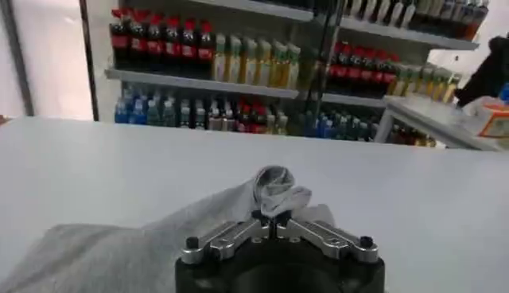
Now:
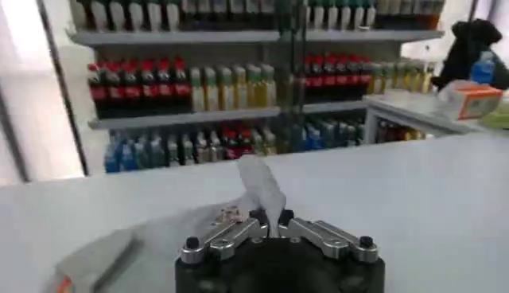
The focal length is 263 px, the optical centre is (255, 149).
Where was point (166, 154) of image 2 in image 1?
[177, 117]
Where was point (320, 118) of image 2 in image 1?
[336, 109]
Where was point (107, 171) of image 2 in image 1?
[116, 121]
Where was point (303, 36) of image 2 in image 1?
[337, 21]
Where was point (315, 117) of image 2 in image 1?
[331, 107]
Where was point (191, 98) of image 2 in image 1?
[212, 64]
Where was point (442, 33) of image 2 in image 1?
[476, 45]
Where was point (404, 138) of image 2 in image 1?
[414, 143]
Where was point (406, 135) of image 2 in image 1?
[416, 141]
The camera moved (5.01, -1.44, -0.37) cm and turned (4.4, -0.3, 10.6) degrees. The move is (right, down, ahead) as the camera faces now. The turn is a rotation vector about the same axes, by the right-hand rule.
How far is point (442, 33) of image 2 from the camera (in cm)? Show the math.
Match in image 1: (476, 45)
Lens distortion: small
With the camera's turn undone = (476, 45) rotated by (-4.4, 0.3, -10.6) degrees = (451, 30)
Parallax in x = 451 - 442 = 9 px, too small to triangulate
Depth ~ 145.6 cm
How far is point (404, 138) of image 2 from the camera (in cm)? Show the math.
Match in image 1: (414, 143)
Lens distortion: small
With the camera's turn undone = (414, 143) rotated by (-4.4, 0.3, -10.6) degrees = (413, 134)
Parallax in x = 413 - 404 = 9 px, too small to triangulate
Depth ~ 159.7 cm
